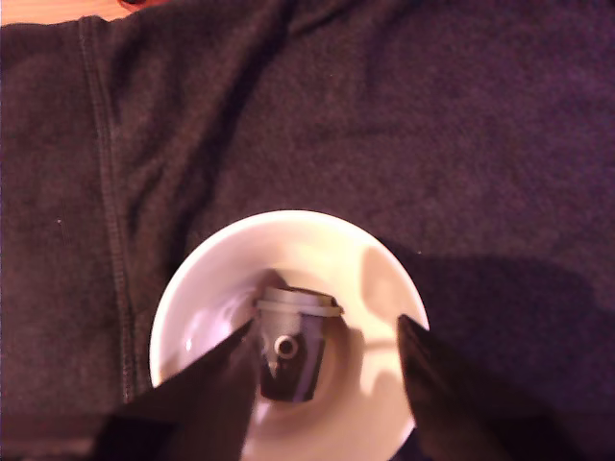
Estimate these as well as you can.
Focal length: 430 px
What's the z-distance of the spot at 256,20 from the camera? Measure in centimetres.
24.2 cm.
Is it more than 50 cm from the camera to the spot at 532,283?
Nope.
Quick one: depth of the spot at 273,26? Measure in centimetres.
24.6 cm.
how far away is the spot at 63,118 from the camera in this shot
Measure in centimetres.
20.8 cm.
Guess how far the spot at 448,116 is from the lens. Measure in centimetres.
25.7 cm.
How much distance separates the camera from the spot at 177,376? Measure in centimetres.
9.3 cm.
